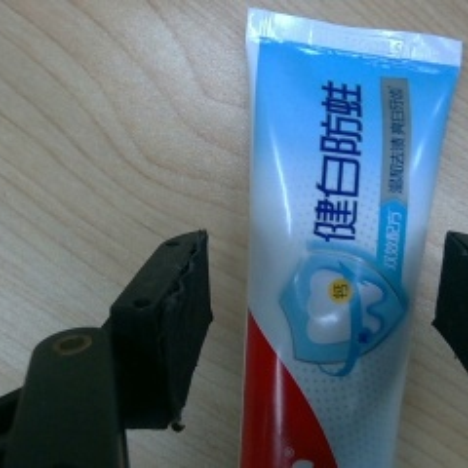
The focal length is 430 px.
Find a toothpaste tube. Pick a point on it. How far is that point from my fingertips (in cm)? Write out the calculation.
Where the fingertips would meet: pixel (321, 258), depth ≈ 11.2 cm
Toothpaste tube: pixel (353, 86), depth ≈ 11.1 cm
Ahead = object depth − fingertip depth = 11.1 − 11.2 = -0.1 cm
Right of the fingertips ≈ 0.8 cm
Down from the fingertips ≈ -4.5 cm
Straight-line distance = √(ahead² + right² + down²) = √((-0.1)² + 0.8² + (-4.5)²) = 4.6 cm
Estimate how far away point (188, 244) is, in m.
0.09
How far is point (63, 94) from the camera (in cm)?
12.0
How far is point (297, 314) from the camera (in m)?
0.10
